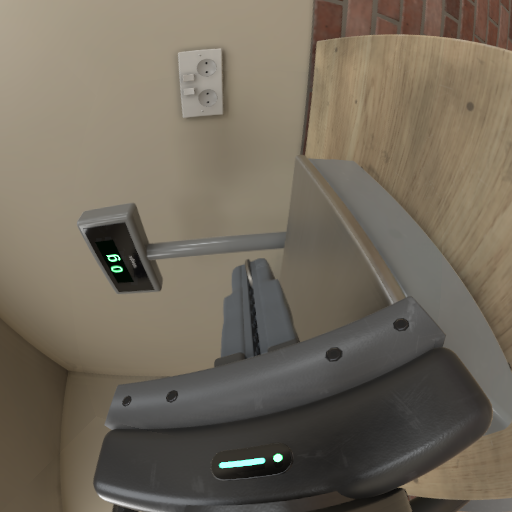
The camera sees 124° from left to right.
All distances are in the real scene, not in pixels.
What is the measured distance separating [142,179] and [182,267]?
326mm

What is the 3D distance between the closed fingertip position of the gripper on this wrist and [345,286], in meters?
0.07

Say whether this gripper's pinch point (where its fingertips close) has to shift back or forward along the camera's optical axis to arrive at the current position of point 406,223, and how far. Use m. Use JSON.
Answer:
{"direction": "forward", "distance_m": 0.030}

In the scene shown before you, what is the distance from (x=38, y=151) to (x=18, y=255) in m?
0.47

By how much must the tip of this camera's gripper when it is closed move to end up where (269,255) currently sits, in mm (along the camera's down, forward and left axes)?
(-14, 611, -45)

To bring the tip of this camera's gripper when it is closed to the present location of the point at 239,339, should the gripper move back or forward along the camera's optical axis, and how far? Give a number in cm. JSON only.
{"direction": "back", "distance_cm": 6.2}

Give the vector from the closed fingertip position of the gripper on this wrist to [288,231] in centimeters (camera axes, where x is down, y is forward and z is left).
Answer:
(-4.6, 16.9, -4.6)

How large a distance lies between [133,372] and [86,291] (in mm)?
1011

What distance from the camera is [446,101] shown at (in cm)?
12.6

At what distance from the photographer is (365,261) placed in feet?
0.46

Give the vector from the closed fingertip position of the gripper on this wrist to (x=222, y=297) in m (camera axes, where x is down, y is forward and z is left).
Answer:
(0.147, 0.738, 0.127)

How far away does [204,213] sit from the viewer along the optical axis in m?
0.61

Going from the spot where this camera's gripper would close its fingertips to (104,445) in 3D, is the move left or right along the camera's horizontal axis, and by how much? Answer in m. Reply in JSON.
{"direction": "left", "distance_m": 0.047}

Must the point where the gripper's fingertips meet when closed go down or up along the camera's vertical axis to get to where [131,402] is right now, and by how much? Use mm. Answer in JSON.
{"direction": "down", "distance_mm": 38}

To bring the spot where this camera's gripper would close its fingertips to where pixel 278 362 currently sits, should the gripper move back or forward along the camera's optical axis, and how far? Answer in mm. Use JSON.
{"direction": "back", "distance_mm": 92}

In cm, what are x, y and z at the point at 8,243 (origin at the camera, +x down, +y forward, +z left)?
(-4.5, 52.2, 90.0)

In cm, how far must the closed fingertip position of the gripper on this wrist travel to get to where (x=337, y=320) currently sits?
8.9

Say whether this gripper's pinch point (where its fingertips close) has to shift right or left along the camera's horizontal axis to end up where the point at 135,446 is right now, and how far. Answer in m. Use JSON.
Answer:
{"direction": "left", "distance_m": 0.033}

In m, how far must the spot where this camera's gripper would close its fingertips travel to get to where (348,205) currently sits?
0.11

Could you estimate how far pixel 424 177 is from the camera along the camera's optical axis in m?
0.18
